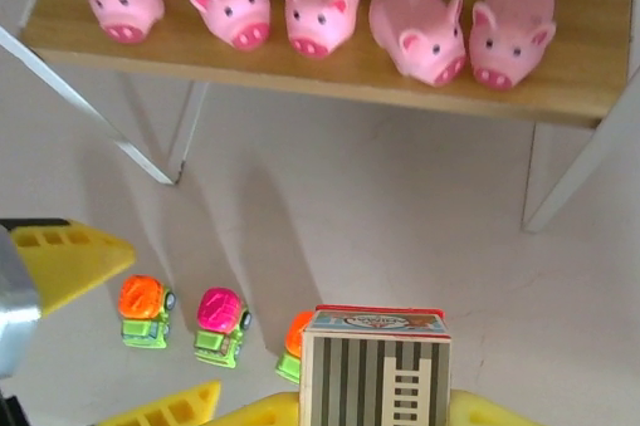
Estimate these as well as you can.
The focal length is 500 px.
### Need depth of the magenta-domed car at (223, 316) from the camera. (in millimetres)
329 mm from the camera.

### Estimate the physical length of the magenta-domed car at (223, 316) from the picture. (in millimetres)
Roughly 52 mm.

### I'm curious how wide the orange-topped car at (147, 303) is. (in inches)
That'd be about 1.4 in.

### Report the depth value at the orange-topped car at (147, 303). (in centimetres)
Its depth is about 33.6 cm.

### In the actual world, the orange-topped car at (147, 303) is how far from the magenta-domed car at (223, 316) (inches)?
Just about 2.1 in.

